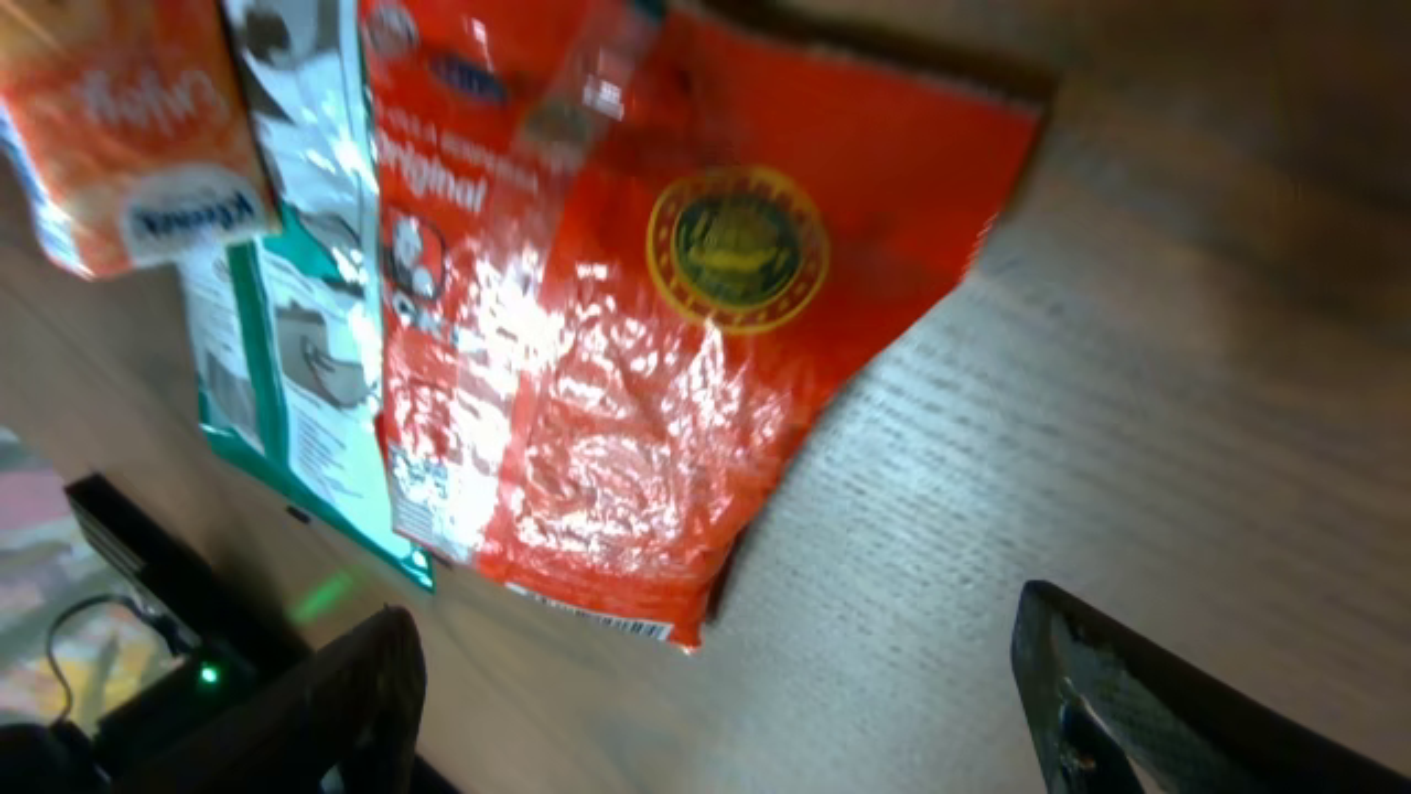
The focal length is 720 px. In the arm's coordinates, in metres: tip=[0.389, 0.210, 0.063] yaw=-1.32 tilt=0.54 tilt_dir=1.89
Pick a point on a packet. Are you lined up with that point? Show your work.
Packet: pixel (693, 199)
Where the gripper would land: (878, 424)
Gap right in the picture ≈ -0.027 m
Gap up in the picture ≈ 0.049 m
Picture right, in the arm's axes = (cos(yaw), sin(yaw)) = (cos(-1.32), sin(-1.32)) = (0.248, -0.969)
Picture up, in the arm's axes = (-sin(yaw), cos(yaw)) = (0.969, 0.248)
Move = gap right * picture right + gap up * picture up = -0.027 * (0.248, -0.969) + 0.049 * (0.969, 0.248) = (0.041, 0.038) m
New position = tip + move = (0.389, 0.210) + (0.041, 0.038) = (0.430, 0.248) m
Length of the move = sqrt(0.041^2 + 0.038^2) = 0.056 m
Lined up (within 0.02 m)? 0.056 >= 0.02, so no
